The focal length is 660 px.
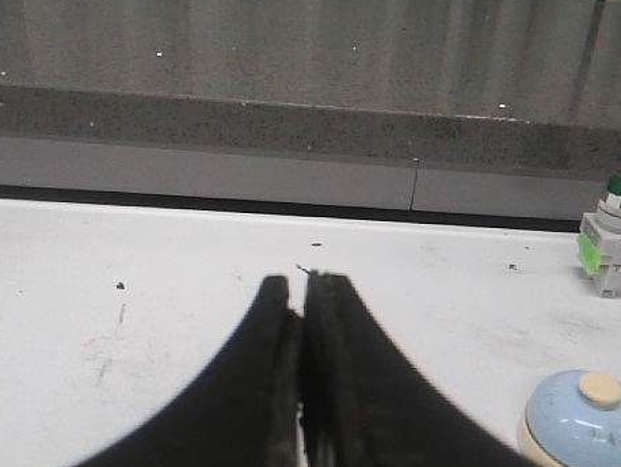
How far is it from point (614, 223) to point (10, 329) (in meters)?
0.384

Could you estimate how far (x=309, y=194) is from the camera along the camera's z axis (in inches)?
21.25

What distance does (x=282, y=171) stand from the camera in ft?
1.726

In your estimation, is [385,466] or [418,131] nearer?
[385,466]

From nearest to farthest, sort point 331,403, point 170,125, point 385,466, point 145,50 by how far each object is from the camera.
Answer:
point 385,466 < point 331,403 < point 170,125 < point 145,50

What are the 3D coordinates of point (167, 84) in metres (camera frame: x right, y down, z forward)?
(-0.111, -0.115, 0.508)

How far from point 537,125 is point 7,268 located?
1.280 ft

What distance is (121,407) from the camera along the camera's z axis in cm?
34.7

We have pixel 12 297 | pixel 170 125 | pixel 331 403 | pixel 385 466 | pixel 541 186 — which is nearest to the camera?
pixel 385 466

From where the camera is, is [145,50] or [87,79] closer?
[87,79]

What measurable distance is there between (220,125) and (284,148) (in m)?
0.052

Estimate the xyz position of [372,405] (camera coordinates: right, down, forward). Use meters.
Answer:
(0.007, 0.020, 0.079)

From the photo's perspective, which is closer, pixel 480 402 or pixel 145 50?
pixel 480 402

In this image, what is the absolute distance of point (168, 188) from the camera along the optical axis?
0.534 m

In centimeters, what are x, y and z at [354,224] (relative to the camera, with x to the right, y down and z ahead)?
(3.5, -0.7, 53.4)

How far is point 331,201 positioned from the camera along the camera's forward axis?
545 millimetres

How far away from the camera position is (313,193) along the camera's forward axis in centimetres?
53.9

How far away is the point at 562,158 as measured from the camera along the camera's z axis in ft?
1.690

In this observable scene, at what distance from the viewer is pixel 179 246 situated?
484 mm

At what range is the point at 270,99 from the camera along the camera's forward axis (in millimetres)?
499

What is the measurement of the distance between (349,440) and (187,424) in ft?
0.060

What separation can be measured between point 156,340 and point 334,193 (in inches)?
8.04

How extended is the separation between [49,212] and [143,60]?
0.497 ft
